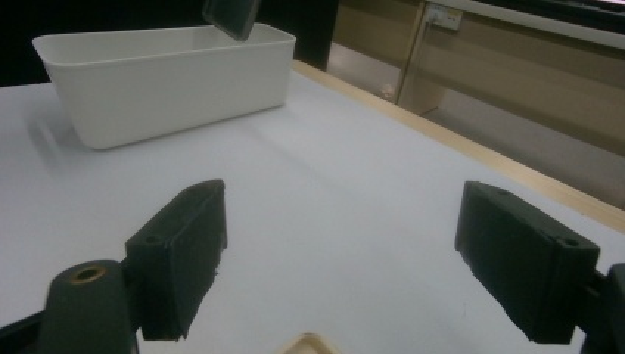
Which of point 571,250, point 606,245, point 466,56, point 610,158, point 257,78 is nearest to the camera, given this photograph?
point 571,250

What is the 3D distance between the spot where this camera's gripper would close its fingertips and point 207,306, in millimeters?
152

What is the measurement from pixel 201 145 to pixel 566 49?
1.512 metres

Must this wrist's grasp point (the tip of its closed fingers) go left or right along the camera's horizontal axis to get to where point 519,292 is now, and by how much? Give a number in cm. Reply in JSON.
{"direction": "right", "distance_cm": 3.9}

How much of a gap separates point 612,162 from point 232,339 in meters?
2.485

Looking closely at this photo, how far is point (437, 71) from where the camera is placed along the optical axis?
65.62 inches

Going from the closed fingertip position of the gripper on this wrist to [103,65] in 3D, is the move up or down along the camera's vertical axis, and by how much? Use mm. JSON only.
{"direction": "up", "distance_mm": 109}

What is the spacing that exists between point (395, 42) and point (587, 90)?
0.897 m

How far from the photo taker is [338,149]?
39.3 cm

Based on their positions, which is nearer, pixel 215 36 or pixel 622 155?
pixel 215 36

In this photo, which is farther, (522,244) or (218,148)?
(218,148)

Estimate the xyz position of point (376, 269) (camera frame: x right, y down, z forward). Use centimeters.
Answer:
(5.2, 7.3, 25.5)

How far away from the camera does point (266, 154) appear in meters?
0.367

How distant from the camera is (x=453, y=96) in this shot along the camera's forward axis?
231.9 cm

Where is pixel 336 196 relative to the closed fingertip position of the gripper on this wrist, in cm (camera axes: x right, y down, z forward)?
(1.6, 1.3, 20.9)

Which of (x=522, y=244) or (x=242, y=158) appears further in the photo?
(x=242, y=158)

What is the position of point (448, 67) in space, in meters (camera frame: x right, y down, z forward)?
(0.691, -0.555, 1.611)

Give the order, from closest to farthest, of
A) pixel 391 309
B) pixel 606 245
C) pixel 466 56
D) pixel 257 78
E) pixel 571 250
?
pixel 571 250 < pixel 391 309 < pixel 606 245 < pixel 257 78 < pixel 466 56

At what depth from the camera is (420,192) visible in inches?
13.52

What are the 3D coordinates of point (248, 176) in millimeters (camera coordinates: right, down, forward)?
(-65, -1, 331)

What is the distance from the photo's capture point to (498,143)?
6.337ft

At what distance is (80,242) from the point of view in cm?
24.4

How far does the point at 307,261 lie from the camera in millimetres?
254

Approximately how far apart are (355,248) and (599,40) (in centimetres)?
148.7

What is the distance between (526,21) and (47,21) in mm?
1631

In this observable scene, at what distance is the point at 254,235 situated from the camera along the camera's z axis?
270 mm

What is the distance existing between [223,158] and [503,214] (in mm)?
309
